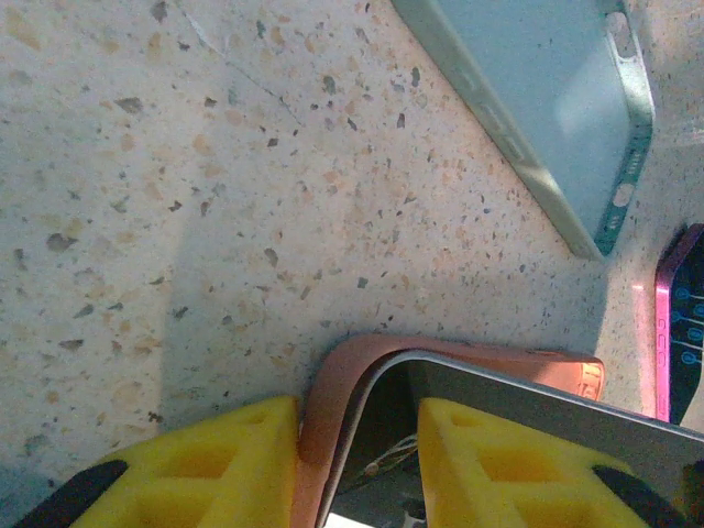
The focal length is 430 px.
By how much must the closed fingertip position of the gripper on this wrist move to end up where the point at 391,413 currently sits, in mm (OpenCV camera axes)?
(8, 0, 4)

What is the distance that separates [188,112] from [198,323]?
0.123 ft

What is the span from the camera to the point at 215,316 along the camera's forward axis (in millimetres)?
81

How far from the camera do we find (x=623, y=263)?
213 millimetres

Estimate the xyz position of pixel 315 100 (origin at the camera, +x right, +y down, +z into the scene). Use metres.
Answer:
(-0.008, -0.033, 0.088)

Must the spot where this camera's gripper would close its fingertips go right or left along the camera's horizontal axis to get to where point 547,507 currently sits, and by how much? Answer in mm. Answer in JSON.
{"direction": "right", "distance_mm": 25}

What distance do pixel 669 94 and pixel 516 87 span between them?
153 mm

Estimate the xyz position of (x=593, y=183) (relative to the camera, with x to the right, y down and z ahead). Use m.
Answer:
(0.098, -0.033, 0.173)

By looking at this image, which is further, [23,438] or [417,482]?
[417,482]

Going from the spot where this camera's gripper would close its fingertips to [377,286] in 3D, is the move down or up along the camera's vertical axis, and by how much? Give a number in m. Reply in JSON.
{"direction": "up", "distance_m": 0.028}

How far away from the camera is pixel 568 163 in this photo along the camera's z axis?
0.157m

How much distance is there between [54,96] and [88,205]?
0.016 metres

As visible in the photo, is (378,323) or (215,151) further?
(378,323)

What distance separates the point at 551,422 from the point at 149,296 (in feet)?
0.333

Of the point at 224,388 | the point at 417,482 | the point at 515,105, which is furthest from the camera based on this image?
the point at 515,105

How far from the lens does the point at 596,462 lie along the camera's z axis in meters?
0.062

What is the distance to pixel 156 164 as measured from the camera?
0.071m

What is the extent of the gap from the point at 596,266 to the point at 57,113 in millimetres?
203

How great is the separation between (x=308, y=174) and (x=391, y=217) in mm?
26

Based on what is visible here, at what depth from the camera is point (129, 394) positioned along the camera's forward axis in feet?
0.239

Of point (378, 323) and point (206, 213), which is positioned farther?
point (378, 323)

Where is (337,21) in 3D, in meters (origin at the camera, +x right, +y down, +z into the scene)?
(-0.003, -0.050, 0.089)

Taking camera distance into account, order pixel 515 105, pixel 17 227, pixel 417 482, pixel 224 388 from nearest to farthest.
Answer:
1. pixel 17 227
2. pixel 224 388
3. pixel 417 482
4. pixel 515 105

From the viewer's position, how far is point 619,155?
18.7cm

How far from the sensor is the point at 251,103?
0.260 ft

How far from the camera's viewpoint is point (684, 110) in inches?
9.49

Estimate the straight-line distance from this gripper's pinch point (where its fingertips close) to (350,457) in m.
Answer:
0.009
